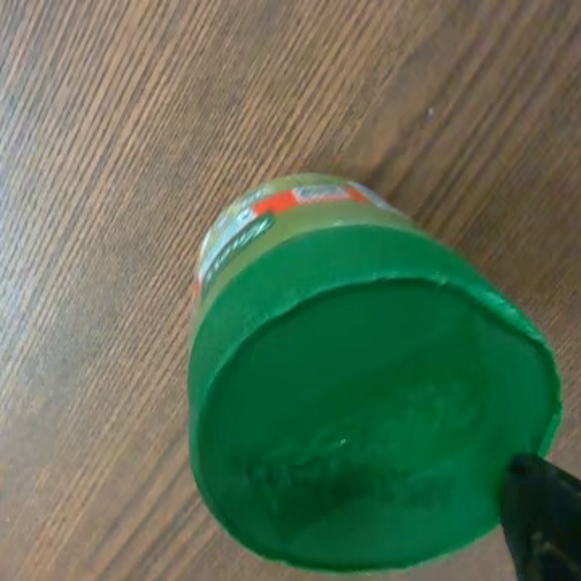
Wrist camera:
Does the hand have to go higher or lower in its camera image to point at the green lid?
up
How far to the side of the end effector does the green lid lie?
right 0.9 inches
